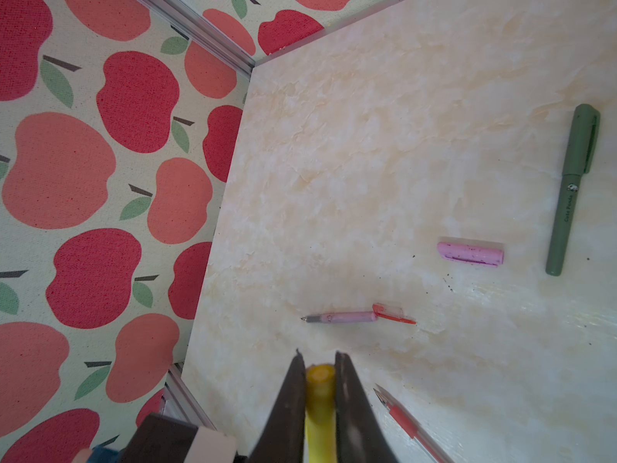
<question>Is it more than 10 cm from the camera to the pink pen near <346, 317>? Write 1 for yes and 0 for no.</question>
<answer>1</answer>
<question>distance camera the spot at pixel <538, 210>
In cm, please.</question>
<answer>22.5 cm</answer>
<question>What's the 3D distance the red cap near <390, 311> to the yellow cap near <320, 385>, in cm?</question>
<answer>24.3 cm</answer>
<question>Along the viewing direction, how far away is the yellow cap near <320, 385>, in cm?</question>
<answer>8.5 cm</answer>
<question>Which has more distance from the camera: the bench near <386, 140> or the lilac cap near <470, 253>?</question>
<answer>the bench</answer>
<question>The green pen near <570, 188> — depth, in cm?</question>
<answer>20.4 cm</answer>
